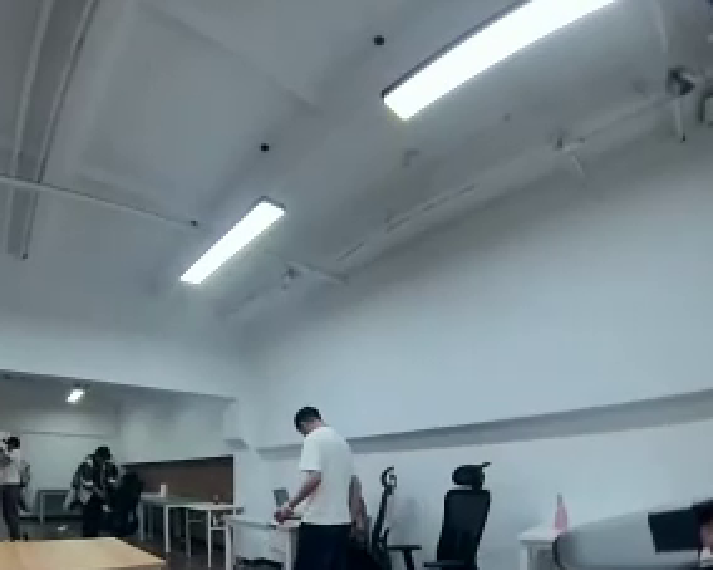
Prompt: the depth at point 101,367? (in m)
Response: 2.871 metres from the camera.

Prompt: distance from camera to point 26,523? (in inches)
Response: About 105.2 inches.

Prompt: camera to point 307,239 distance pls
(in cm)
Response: 336.9 centimetres or so.

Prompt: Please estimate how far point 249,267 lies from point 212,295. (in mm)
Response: It's about 682 millimetres.

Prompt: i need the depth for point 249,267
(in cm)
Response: The camera is 366.9 centimetres from point 249,267.

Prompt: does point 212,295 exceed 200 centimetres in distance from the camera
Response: yes

